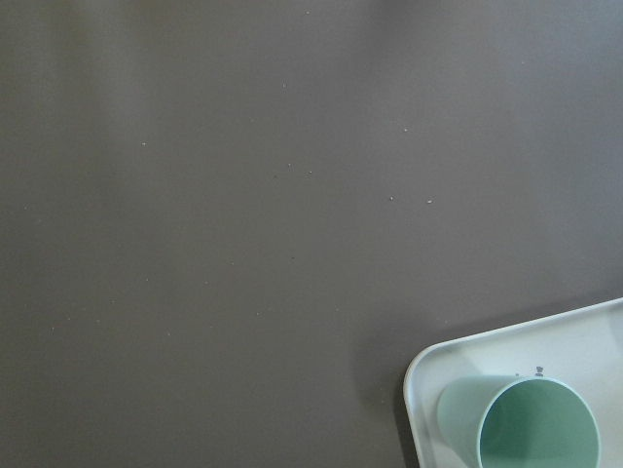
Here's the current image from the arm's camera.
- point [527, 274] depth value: 0.364 meters
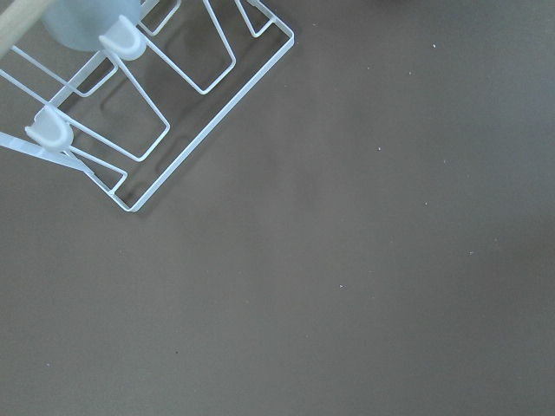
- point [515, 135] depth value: 0.370 meters
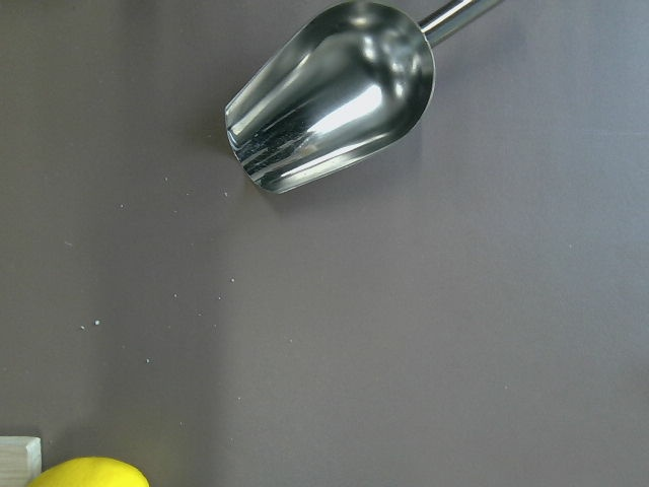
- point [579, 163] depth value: 0.350 meters
